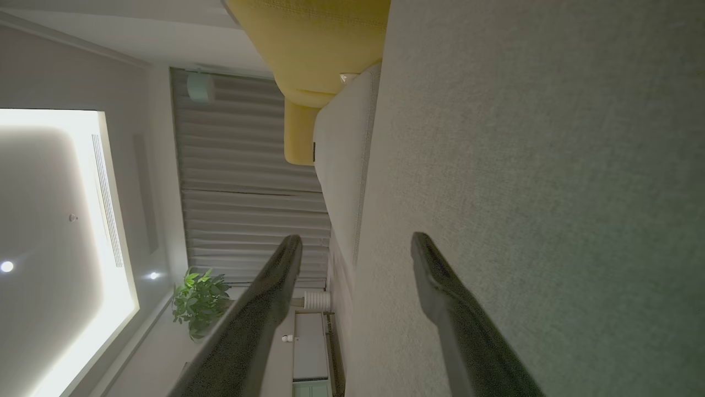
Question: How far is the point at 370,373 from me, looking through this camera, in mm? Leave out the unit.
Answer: 335

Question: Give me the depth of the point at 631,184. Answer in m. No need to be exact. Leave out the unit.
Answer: 0.09

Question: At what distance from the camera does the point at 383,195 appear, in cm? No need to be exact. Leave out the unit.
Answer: 31

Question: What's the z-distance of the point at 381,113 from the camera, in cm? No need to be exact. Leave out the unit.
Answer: 36

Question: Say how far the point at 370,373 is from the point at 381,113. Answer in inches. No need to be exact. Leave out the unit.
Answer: 13

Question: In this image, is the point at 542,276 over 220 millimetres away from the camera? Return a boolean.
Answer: False

